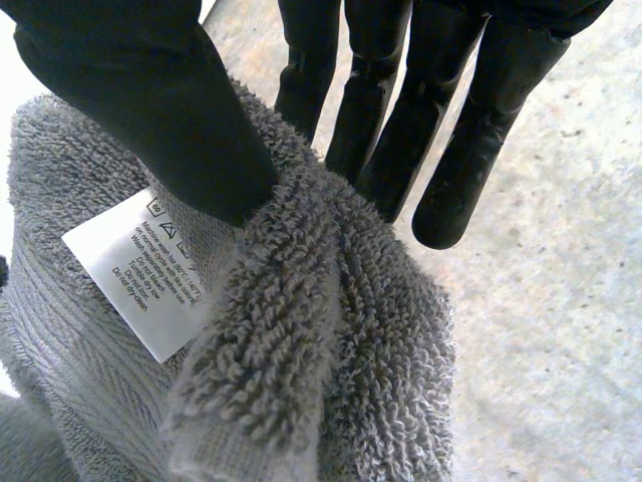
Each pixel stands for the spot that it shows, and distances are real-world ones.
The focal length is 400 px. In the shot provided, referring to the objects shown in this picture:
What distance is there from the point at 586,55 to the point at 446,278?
0.396 meters

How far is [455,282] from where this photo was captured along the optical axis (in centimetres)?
63.7

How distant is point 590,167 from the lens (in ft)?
1.893

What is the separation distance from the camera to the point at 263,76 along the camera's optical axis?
31.92 inches

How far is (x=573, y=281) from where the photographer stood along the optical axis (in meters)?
0.575

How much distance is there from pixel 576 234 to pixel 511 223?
0.089 metres

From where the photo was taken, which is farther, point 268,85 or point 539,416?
point 268,85

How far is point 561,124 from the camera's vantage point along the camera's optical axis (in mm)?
596

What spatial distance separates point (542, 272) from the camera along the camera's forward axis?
591 mm

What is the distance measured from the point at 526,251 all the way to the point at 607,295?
0.395 ft

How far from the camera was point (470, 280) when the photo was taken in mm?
629

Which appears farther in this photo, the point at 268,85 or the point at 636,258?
the point at 268,85

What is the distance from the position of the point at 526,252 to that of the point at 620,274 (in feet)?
0.404

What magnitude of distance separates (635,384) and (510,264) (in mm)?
223

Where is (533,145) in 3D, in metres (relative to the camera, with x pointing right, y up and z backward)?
(0.335, 0.144, -0.609)

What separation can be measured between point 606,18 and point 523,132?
0.196 metres

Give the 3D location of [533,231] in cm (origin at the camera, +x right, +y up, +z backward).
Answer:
(32.9, 1.0, -60.0)

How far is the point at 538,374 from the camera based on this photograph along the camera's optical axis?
583mm

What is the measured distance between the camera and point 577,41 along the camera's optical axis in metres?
0.596

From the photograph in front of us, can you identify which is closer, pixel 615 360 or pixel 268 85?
pixel 615 360

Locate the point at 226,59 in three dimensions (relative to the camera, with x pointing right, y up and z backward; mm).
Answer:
(-198, 385, -852)
